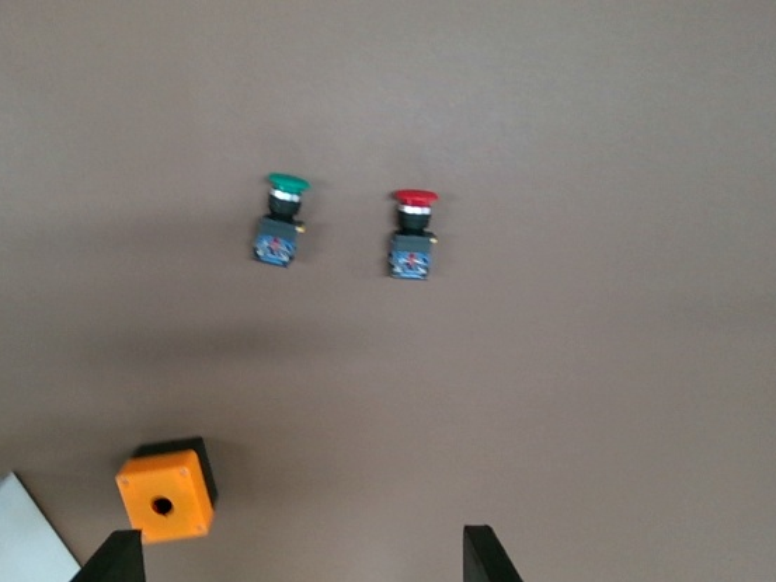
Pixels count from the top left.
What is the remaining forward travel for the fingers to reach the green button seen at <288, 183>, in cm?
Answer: 32.9 centimetres
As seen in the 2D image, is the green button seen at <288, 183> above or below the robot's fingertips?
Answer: above
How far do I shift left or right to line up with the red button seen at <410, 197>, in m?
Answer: right by 0.076 metres
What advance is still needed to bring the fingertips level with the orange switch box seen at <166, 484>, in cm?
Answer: 34.8 centimetres
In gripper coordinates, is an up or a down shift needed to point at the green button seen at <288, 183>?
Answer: up
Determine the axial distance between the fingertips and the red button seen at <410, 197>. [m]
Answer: 0.333 metres
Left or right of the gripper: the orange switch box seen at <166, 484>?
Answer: left
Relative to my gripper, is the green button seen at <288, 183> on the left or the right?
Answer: left
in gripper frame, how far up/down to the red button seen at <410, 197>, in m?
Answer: up by 0.147 metres
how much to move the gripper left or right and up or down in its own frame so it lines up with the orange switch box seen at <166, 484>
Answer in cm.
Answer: left by 15.4 centimetres, down by 12.2 centimetres
